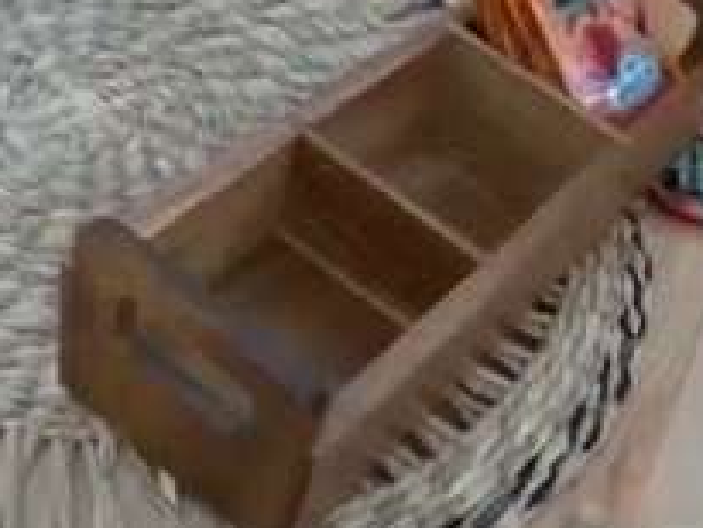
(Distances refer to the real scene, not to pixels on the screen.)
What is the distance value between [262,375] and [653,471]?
0.483 ft

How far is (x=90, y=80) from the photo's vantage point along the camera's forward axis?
1.248ft

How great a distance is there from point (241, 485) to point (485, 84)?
0.517ft

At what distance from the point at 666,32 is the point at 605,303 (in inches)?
3.88

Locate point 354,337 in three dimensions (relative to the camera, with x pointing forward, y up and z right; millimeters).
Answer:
(317, -21, 1)

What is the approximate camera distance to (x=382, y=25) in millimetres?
440

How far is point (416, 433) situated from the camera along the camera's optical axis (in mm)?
311

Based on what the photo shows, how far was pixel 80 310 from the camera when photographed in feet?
0.87

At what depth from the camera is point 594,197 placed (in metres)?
0.34

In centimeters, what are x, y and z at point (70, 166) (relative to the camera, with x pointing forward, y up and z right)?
(35.1, 2.9, -8.7)

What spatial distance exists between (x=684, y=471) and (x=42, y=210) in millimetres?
207

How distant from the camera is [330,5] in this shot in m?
0.44

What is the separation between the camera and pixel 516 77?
13.74 inches

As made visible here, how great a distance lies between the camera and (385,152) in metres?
0.36

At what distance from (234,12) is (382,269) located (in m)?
0.15

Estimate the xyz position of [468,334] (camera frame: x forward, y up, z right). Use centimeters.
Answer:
(29.7, -1.9, 3.1)

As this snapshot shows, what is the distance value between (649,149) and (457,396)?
107mm

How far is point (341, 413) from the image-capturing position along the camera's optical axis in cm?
24.7
